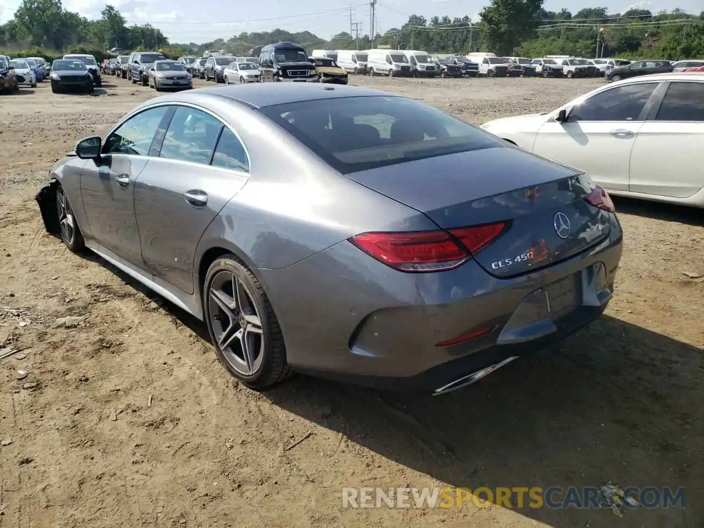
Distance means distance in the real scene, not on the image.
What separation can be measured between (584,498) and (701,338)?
1847mm

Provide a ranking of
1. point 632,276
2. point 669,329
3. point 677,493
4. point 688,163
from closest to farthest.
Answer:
1. point 677,493
2. point 669,329
3. point 632,276
4. point 688,163

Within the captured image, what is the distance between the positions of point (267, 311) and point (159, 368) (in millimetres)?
1073

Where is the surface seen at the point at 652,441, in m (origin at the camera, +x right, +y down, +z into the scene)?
(1.42, 0.84, 2.76)

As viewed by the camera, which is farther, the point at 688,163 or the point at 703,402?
the point at 688,163

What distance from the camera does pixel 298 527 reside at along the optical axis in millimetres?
2346

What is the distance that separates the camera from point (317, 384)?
3.32 metres

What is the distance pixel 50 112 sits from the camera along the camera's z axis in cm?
1886

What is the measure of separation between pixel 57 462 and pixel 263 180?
1.65m

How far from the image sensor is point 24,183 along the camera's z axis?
27.5 feet

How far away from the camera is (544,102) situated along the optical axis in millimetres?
21844

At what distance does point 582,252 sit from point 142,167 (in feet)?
9.08

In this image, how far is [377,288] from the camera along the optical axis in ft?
7.82

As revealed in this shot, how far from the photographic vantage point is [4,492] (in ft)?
8.36

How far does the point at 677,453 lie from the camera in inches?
105

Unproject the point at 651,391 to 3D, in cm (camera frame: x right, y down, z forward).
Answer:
(161, 69, 315)

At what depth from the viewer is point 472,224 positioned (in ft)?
7.90

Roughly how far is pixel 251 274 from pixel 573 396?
182cm

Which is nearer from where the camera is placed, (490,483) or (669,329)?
(490,483)

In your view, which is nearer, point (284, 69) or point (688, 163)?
point (688, 163)

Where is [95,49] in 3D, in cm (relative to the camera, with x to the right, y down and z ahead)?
(-3151, -2637, 7181)

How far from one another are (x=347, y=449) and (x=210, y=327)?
1.14 meters

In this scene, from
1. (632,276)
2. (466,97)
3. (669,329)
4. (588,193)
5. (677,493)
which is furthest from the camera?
(466,97)
